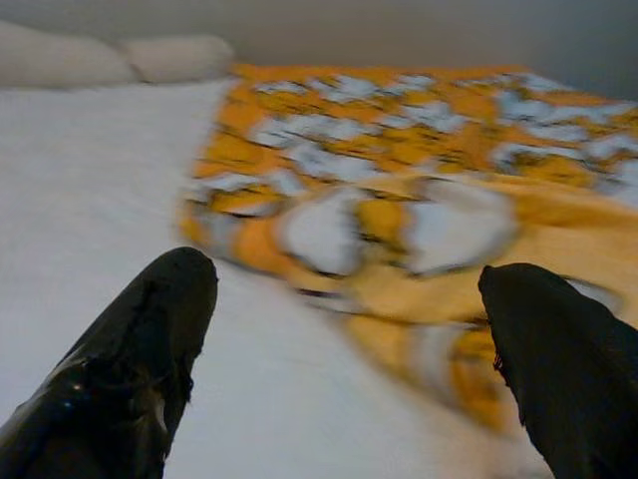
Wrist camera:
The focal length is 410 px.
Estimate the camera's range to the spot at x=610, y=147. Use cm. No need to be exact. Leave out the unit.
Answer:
65
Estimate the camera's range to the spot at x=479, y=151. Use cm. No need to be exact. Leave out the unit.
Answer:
61
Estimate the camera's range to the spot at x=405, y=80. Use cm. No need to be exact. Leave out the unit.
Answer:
101
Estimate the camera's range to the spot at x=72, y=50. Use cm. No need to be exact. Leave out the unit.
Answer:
100
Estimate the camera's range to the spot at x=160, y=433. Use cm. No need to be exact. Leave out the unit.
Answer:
7
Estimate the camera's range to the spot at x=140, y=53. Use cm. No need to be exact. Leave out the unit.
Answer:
103
